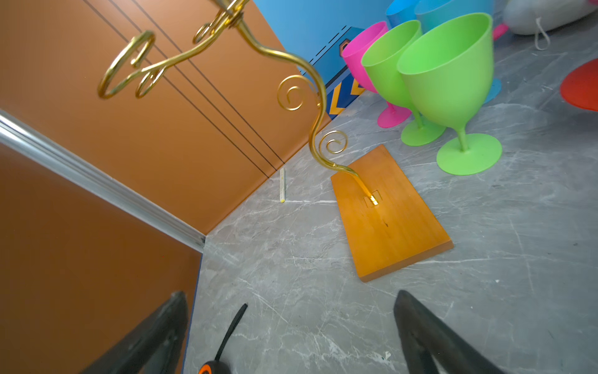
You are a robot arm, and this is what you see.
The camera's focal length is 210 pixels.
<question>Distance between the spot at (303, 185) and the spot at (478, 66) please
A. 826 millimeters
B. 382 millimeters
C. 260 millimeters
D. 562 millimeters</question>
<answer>B.</answer>
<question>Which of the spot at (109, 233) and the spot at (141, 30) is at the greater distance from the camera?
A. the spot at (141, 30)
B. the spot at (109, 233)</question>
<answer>B.</answer>
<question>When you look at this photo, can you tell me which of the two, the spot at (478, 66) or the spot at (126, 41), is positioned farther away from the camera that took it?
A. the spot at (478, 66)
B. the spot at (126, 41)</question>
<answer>B.</answer>
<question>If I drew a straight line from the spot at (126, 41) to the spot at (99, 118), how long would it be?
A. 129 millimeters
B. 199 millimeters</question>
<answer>B.</answer>
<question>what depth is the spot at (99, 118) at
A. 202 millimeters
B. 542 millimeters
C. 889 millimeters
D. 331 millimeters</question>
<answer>B.</answer>
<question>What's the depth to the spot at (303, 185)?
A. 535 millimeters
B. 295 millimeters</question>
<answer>A.</answer>
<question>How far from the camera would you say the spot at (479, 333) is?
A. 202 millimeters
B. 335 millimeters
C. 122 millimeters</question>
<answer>A.</answer>
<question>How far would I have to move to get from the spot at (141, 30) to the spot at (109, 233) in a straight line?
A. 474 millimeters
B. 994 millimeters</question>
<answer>A.</answer>
